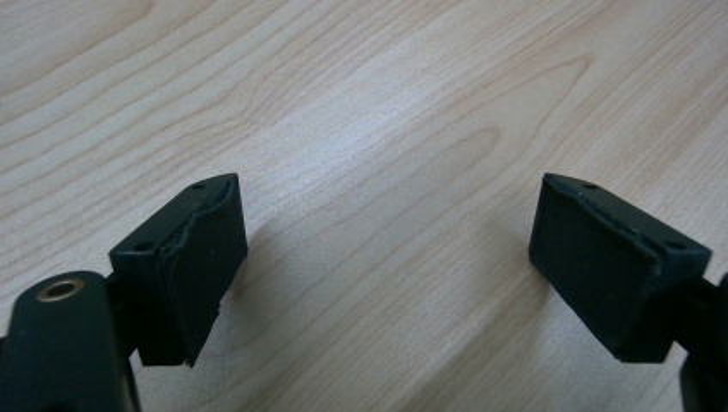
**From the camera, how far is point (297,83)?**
Roughly 5.0 inches from the viewpoint.

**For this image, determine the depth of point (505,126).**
It's 4.8 inches away.

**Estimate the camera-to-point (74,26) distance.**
Around 5.4 inches.

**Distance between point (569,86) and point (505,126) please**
Estimated: 1.2 inches.

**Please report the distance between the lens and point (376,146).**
Somewhere near 4.6 inches.

